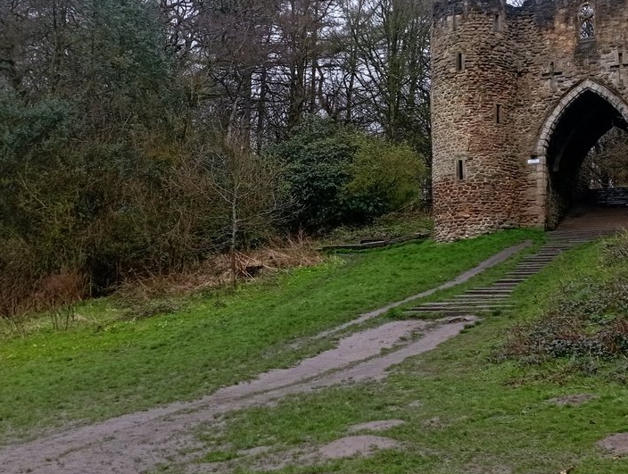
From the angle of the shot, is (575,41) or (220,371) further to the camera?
(575,41)

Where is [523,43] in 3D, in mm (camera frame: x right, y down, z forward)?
(6087, -5633, 24157)

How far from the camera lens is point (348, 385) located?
10454mm

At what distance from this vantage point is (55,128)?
75.5 feet

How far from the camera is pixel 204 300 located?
62.7 ft

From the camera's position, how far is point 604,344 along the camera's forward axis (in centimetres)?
1025

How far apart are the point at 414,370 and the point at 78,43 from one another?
19.5m

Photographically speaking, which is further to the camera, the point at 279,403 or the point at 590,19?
the point at 590,19

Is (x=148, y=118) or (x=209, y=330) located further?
(x=148, y=118)

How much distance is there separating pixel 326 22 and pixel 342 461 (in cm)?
2764

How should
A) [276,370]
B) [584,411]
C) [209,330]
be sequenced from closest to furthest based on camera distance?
1. [584,411]
2. [276,370]
3. [209,330]

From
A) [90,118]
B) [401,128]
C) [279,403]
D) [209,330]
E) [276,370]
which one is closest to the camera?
[279,403]

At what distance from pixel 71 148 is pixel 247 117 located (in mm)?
10271

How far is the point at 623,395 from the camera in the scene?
8410 millimetres

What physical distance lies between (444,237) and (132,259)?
8.51m

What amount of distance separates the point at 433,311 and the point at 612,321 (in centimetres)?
413

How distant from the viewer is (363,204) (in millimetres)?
26528

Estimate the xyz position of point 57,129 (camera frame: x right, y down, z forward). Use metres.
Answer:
(-6.78, -2.86, 22.99)

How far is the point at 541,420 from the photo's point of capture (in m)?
7.92

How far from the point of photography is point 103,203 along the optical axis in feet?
74.1

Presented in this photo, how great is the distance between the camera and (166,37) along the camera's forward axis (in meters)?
28.2

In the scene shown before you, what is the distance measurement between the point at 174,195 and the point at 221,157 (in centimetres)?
189

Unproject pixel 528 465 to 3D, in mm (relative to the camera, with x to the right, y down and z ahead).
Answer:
(1696, 1799, 6751)
